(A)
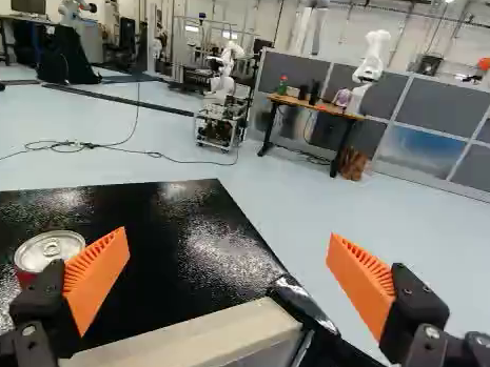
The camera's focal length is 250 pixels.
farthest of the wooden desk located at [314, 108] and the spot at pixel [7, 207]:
The wooden desk located at [314, 108].
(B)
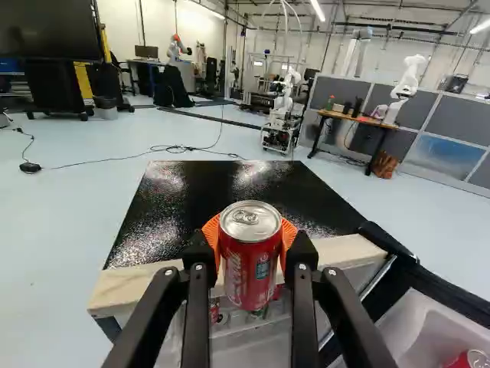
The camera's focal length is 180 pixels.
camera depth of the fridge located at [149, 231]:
0.32 meters.
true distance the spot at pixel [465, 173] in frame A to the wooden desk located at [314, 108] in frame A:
1.98 meters.
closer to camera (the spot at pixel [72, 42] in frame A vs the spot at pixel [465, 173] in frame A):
The spot at pixel [465, 173] in frame A.
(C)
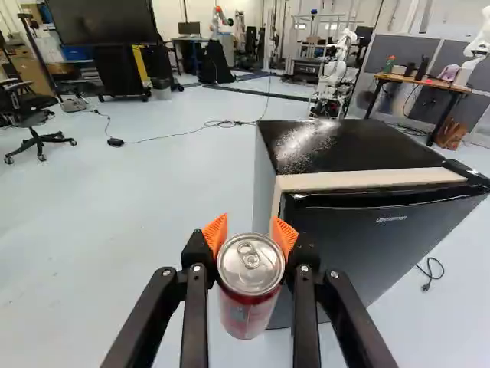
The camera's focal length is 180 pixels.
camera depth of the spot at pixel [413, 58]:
2.50 meters.
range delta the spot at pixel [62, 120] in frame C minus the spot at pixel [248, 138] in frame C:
0.40 meters.
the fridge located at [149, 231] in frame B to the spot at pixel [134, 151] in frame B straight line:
2.57 meters.
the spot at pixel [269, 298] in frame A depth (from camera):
0.35 meters.
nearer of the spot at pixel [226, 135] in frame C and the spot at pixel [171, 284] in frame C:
The spot at pixel [171, 284] in frame C.
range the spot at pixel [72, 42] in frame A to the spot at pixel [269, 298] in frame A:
5.85 meters.
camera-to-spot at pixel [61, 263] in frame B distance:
1.01 meters.
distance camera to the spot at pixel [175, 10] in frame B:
5.79 meters.
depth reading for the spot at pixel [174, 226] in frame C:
1.26 meters.
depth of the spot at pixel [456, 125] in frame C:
2.29 meters.
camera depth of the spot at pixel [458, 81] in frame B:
2.36 meters.
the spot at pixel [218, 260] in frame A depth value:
0.40 meters.
